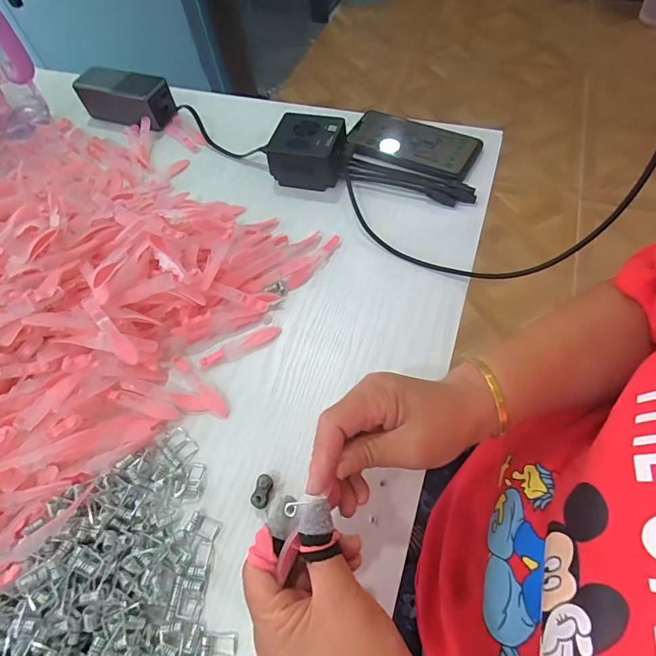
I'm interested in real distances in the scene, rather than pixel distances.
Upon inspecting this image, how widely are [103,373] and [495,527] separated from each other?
344mm

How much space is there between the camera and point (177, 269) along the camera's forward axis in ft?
1.181

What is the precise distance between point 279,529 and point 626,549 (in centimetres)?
18.3

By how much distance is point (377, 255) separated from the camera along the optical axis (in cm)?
42.4

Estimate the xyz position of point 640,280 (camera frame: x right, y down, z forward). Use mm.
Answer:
(235, -35, 304)

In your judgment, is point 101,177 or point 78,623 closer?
point 78,623

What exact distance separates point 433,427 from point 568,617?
0.386ft

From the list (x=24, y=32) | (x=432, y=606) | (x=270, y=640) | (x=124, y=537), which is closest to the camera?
(x=270, y=640)

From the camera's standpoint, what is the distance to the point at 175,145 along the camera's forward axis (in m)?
0.551

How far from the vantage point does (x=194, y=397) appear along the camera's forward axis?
0.355 meters

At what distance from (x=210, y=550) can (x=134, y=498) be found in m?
0.071

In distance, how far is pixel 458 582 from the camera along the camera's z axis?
0.341 m

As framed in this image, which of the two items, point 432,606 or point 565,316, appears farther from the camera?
point 432,606

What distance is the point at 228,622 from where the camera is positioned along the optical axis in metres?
0.275

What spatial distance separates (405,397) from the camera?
0.247 metres

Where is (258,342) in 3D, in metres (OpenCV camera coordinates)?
(-0.065, 0.014, 0.380)

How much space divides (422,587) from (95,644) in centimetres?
27.3

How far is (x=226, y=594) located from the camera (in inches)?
11.18

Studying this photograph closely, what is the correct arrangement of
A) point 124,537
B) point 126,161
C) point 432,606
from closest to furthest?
1. point 124,537
2. point 432,606
3. point 126,161

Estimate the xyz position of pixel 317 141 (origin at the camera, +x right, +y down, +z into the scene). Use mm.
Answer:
(-12, -208, 450)

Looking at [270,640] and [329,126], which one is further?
[329,126]

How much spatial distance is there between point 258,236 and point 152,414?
19.9 cm

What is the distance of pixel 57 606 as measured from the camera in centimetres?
24.8
